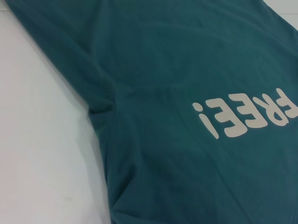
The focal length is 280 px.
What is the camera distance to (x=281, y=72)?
442 millimetres

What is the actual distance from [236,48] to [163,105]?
0.667 ft

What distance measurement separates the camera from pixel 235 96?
0.36m

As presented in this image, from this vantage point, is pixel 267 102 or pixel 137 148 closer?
pixel 137 148

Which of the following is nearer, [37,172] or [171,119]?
[37,172]

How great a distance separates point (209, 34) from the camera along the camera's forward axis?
440mm

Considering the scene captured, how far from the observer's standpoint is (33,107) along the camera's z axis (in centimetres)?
25.5

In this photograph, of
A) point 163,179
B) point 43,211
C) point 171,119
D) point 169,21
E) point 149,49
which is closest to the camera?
point 43,211

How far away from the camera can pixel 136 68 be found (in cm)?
32.8

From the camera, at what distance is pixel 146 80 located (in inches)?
12.65

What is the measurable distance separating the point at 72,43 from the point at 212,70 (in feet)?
0.60

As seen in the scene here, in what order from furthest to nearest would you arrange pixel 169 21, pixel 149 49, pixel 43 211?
pixel 169 21 → pixel 149 49 → pixel 43 211

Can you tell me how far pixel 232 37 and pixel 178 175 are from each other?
0.29 meters

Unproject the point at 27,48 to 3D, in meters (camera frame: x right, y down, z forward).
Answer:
(-0.123, -0.068, 0.297)

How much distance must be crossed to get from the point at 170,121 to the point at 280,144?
0.14 metres

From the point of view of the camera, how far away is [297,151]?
337 mm

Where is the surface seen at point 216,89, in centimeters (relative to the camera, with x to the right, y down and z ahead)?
(8.8, -3.1, 35.7)

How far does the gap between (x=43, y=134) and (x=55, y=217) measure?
0.234 ft

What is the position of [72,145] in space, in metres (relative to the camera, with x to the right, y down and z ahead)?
(-0.063, 0.027, 0.245)

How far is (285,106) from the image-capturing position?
38.8cm

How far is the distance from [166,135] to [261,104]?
6.39 inches

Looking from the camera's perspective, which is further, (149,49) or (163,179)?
(149,49)

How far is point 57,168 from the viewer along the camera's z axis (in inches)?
8.98
